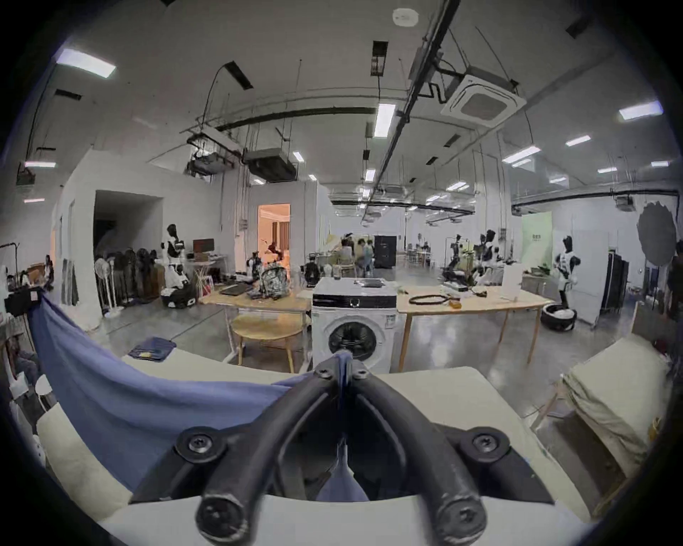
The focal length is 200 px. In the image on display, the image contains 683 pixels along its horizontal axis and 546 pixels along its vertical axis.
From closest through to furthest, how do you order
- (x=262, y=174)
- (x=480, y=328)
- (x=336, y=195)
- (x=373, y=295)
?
(x=373, y=295) → (x=480, y=328) → (x=262, y=174) → (x=336, y=195)

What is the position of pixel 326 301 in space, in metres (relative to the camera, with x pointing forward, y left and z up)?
(1.354, 0.100, -0.195)

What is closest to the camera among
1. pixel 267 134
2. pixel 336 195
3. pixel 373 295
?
pixel 373 295

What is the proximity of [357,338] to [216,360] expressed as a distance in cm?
150.9

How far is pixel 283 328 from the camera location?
5.617 ft

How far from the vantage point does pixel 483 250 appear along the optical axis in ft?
11.324

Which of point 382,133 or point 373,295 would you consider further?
point 382,133

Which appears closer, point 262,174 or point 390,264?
point 262,174

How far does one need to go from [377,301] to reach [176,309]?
3.731m

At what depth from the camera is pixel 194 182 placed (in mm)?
4339

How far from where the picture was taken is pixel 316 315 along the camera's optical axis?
1.367 m

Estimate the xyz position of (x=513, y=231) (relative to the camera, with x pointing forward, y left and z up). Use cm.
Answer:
(490.0, -554.6, 133.0)

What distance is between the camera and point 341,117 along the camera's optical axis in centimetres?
531.2

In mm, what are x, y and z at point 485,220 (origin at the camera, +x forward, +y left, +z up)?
(5097, -4452, 1613)

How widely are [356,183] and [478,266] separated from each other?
6.562m

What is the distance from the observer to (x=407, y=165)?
8.128m

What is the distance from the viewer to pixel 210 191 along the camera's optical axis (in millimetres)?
5023

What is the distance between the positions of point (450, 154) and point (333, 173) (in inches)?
214.71

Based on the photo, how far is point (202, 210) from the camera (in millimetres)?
4804

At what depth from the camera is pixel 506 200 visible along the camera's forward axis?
480.2 centimetres

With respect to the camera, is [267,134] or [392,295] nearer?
[392,295]

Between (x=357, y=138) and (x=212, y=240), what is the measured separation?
20.687ft

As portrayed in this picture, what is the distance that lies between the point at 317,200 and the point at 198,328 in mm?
5051
